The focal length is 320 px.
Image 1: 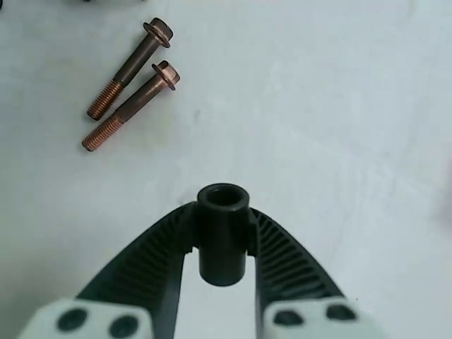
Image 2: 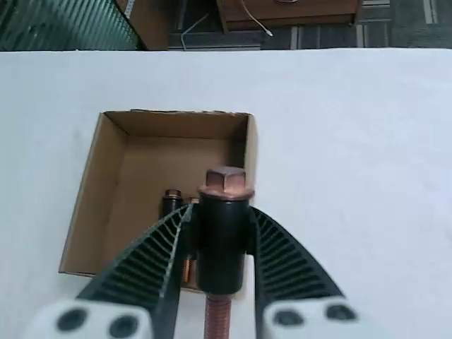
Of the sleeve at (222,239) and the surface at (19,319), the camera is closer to the sleeve at (222,239).
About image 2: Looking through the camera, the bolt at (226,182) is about 12 cm away.
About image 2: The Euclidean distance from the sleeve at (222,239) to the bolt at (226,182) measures 2 cm.
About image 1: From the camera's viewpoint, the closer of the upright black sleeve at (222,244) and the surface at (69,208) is the upright black sleeve at (222,244).
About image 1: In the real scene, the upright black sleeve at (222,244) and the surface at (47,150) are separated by 14 cm, point to point.
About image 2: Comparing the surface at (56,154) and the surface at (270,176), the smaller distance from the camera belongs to the surface at (270,176).
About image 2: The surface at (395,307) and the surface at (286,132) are 18 cm apart.
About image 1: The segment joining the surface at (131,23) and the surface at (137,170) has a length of 10 cm.
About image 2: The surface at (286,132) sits 33 cm from the camera.
